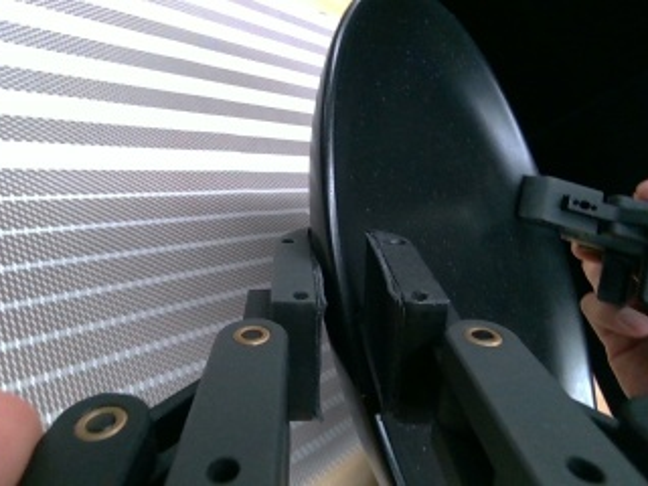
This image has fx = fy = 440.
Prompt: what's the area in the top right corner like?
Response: very dark, nearly black

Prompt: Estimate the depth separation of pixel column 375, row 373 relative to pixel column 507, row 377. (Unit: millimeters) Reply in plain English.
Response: 29 mm, approximately.

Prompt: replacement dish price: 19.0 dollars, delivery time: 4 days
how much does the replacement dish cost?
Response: the replacement dish costs 19.0 dollars.

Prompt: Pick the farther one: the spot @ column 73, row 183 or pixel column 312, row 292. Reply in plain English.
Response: The spot @ column 73, row 183 is deeper.

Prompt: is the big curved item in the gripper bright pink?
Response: no, it's black.

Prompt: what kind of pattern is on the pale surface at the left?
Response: it has light and grey stripes with a fine mesh-like texture.

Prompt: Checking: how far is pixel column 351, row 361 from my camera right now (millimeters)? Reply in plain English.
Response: 91 mm, roughly.

